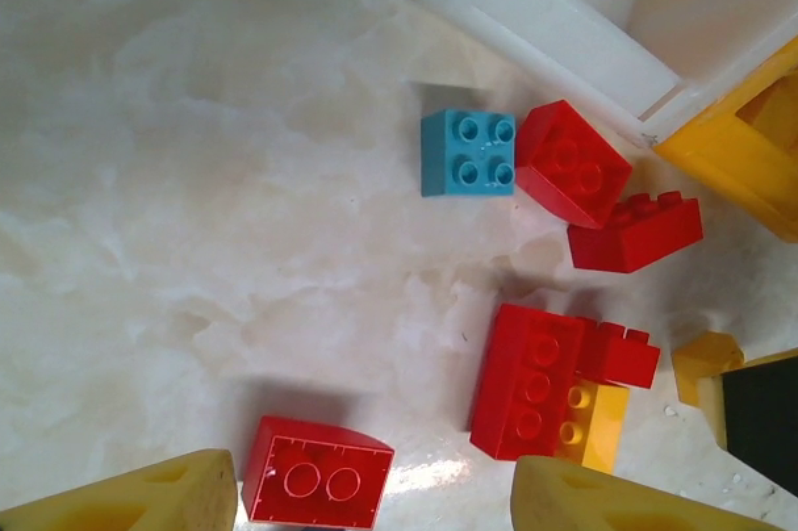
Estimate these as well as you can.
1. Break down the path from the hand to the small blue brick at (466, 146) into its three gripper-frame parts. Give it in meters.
right: 0.034 meters, up: 0.035 meters and forward: 0.130 meters
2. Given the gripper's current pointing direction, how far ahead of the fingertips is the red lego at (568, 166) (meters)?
0.144 meters
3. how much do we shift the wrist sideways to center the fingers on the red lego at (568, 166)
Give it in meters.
right: 0.079 meters
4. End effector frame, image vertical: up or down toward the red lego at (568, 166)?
up
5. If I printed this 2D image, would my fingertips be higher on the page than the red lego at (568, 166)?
no
